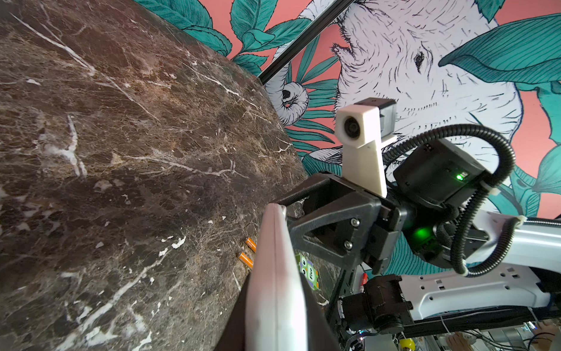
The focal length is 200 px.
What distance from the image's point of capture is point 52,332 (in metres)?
0.146

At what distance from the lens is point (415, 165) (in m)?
0.225

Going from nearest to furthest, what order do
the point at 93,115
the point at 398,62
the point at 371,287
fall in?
the point at 93,115
the point at 371,287
the point at 398,62

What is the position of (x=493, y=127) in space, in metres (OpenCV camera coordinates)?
(0.584, -0.122, 0.563)

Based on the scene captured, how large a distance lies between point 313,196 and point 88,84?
30.8 centimetres

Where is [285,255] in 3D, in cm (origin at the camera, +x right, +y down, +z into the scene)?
(0.1, 2.4, 6.7)

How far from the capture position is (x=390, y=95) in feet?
2.193

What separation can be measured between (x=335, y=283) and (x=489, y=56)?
710 mm

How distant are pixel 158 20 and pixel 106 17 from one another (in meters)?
0.134

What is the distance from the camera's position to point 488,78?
1.836 feet

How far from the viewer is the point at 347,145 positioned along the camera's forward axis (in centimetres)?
20.4

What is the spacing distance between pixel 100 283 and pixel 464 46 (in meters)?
0.907

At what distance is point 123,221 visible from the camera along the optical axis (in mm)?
212

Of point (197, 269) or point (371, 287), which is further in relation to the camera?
point (371, 287)

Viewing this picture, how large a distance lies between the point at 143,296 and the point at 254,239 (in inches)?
7.47

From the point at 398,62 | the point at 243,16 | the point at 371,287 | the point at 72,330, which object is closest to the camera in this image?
the point at 72,330

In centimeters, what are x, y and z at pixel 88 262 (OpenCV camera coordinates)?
(-17.3, 7.3, 17.7)

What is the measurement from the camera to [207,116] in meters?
0.413

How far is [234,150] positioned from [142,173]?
204mm

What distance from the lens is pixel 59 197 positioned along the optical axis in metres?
0.178

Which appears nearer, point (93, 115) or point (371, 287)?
point (93, 115)

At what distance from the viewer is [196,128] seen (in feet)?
1.211

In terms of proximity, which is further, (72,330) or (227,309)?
(227,309)
